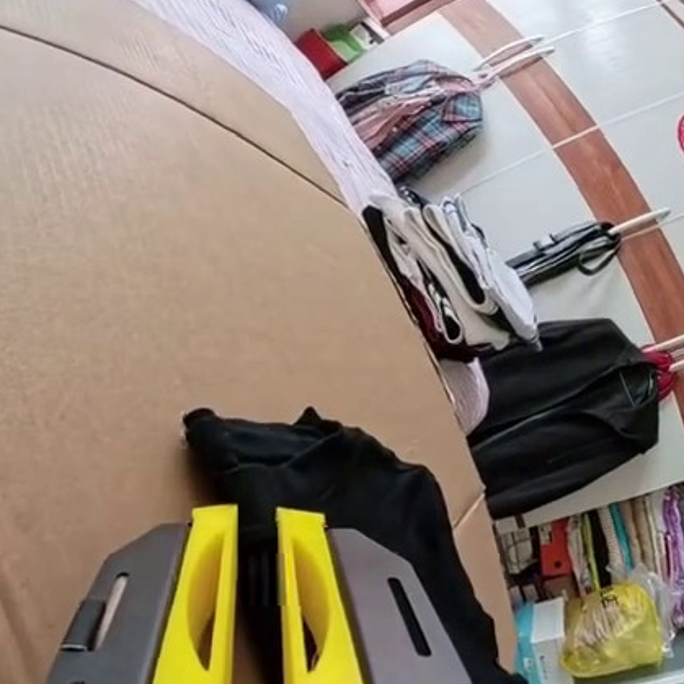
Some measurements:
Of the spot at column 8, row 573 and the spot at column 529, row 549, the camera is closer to the spot at column 8, row 573.
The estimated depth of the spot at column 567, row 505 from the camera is 2.2 m.
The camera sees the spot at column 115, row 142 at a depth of 0.4 m.
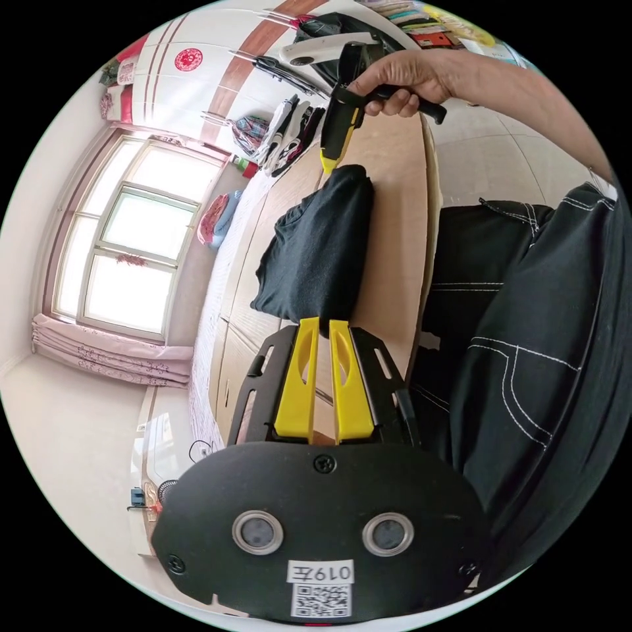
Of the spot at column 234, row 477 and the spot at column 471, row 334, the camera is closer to the spot at column 234, row 477.
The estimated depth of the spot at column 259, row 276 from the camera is 0.5 m.
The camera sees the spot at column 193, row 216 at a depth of 2.5 m.
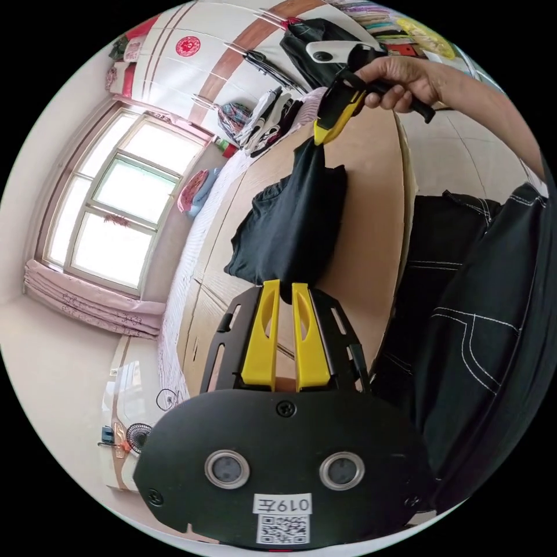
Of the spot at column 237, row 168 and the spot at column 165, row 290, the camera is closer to the spot at column 237, row 168.
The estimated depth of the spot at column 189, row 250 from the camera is 1.8 m.
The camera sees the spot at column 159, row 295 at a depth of 2.4 m.
